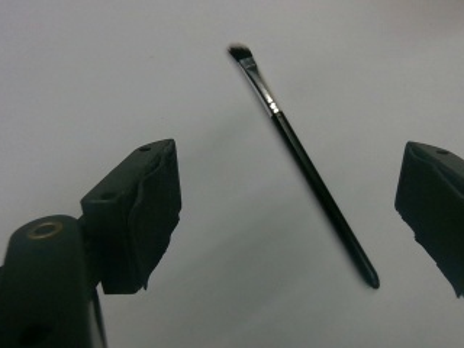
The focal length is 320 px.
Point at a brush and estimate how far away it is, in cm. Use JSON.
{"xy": [300, 152], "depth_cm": 16.9}
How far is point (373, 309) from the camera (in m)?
0.149
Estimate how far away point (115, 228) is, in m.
0.073
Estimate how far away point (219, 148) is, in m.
0.167
